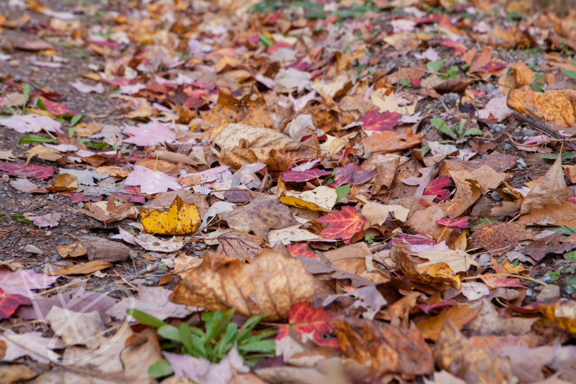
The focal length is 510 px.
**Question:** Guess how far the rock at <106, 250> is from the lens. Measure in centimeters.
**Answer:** about 61.6 centimeters

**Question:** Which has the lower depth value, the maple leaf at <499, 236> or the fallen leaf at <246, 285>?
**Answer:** the fallen leaf

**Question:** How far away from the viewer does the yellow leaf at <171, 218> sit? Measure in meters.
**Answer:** about 0.681 meters

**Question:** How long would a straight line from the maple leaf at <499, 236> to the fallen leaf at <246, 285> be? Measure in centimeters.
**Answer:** about 31.9 centimeters

